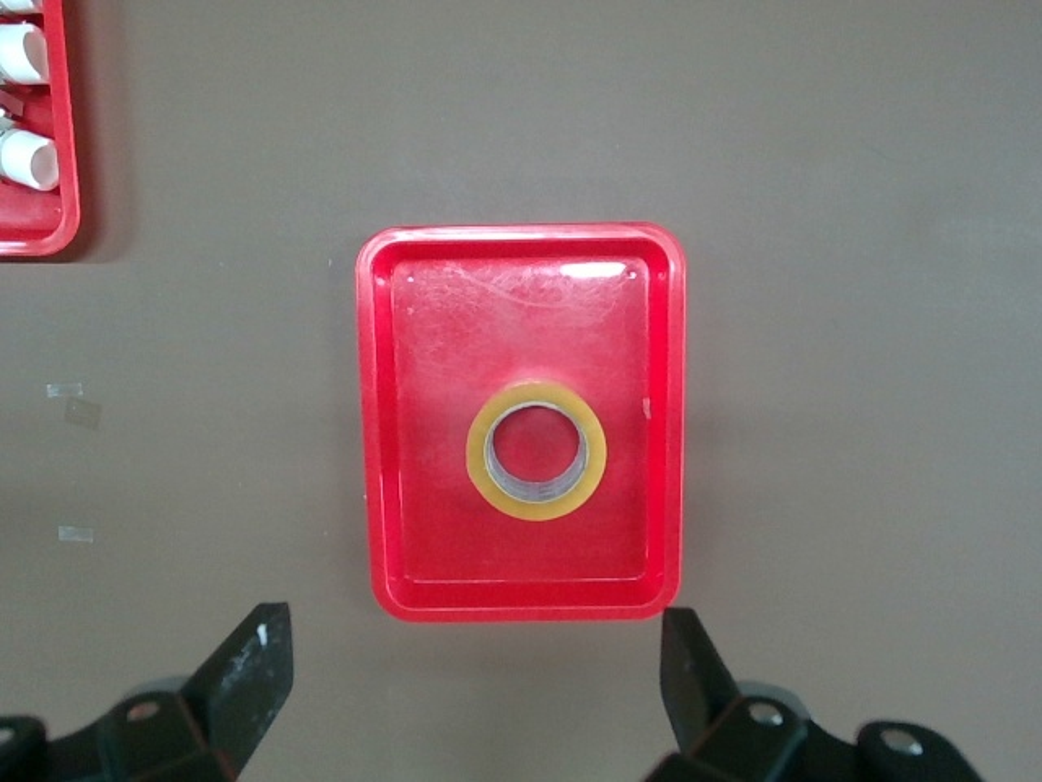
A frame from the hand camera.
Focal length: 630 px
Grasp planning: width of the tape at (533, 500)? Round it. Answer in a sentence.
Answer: I'd put it at 0.11 m.
